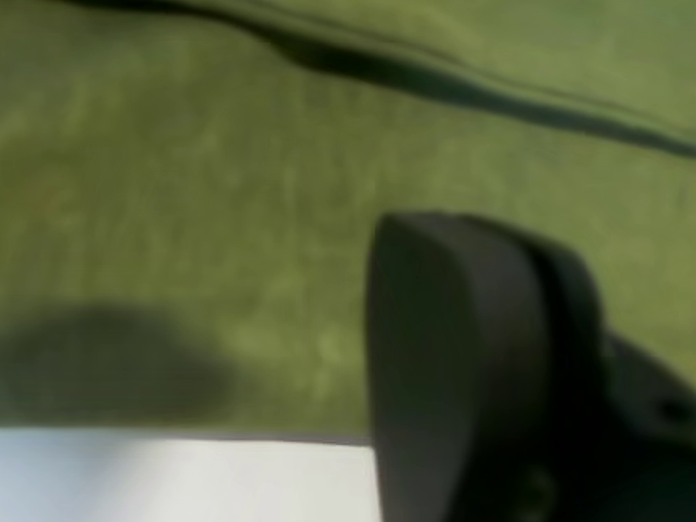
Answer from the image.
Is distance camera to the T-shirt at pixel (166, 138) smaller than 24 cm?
yes

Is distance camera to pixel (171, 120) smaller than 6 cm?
no

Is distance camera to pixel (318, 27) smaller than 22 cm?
yes

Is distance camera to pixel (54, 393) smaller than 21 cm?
yes

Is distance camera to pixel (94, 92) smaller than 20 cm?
yes

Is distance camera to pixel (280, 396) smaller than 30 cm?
yes

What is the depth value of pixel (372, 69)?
14.1 cm

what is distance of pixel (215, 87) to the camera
12.4 cm

